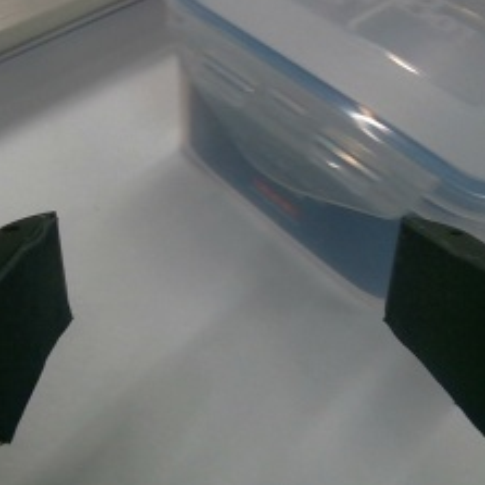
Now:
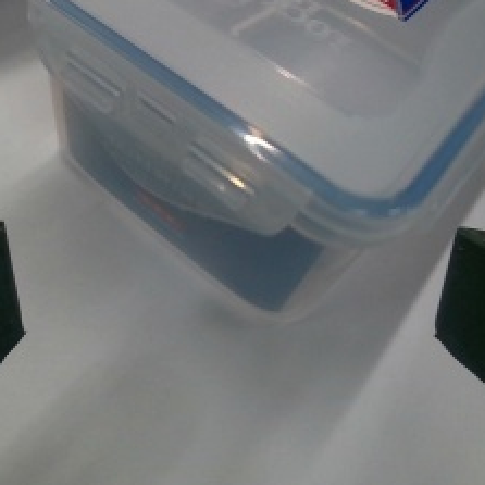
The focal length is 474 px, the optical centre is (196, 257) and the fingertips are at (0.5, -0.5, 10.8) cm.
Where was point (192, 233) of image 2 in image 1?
[307, 220]
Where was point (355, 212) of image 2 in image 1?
[481, 197]
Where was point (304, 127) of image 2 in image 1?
[429, 117]
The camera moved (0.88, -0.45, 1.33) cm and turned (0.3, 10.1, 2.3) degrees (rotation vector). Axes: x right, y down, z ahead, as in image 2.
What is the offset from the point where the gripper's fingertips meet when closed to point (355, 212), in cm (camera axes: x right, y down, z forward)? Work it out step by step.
Match in image 1: (481, 197)
Lens distortion: small, but the point shifts too little to triangulate reliably
Depth by eye ~ 10.6 cm
Right of the camera = (x - centre x) * depth / focal length = (355 - 196) * 10.6 / 474 = 3.6 cm
Down from the camera = (y - centre y) * depth / focal length = (212 - 257) * 10.6 / 474 = -1.0 cm
Offset = (right, down, depth) - fingertips = (3.6, -1.0, 10.6) - (0.5, -0.5, 10.8) = (3.1, -0.5, -0.2) cm
Between the fingers? maybe
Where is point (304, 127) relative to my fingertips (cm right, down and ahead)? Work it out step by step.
Match in image 1: (429, 117)
Lens distortion: small, but the point shifts too little to triangulate reliably
Depth by eye ~ 11.6 cm
Right of the camera = (x - centre x) * depth / focal length = (304 - 196) * 11.6 / 474 = 2.6 cm
Down from the camera = (y - centre y) * depth / focal length = (127 - 257) * 11.6 / 474 = -3.2 cm
Offset = (right, down, depth) - fingertips = (2.6, -3.2, 11.6) - (0.5, -0.5, 10.8) = (2.1, -2.7, 0.8) cm
Between the fingers? no
